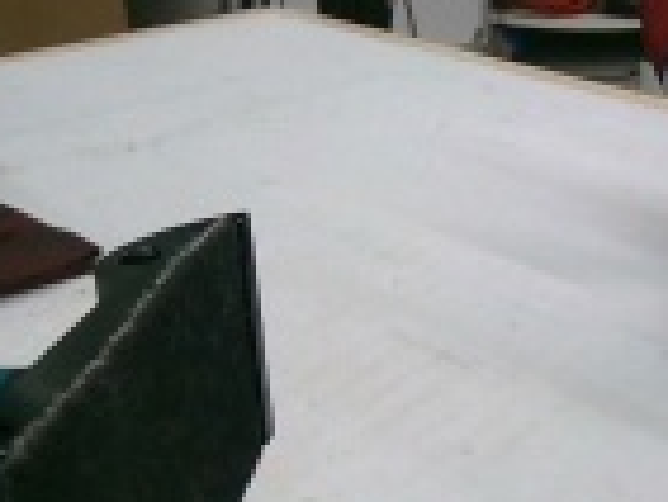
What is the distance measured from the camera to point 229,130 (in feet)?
1.721

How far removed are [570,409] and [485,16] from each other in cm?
247.0

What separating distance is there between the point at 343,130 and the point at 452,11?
2.139 m

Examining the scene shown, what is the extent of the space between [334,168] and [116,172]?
9.4 centimetres

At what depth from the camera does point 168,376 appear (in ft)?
0.276

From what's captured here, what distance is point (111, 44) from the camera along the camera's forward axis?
26.96 inches

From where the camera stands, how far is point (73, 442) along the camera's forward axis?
0.070 meters

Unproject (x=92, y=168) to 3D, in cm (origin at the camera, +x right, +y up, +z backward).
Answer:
(-10.2, 3.7, -48.6)

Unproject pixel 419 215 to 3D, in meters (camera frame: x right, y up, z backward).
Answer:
(0.035, 0.014, -0.411)

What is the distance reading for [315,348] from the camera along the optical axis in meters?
0.325

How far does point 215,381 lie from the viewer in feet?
0.306

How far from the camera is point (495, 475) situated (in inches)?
10.17

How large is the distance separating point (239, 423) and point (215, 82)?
51.8 centimetres

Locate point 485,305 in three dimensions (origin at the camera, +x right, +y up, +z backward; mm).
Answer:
(50, -18, -338)

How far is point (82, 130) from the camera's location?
1.765 feet

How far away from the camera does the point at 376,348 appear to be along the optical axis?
321mm

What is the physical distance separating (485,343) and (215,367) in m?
0.230
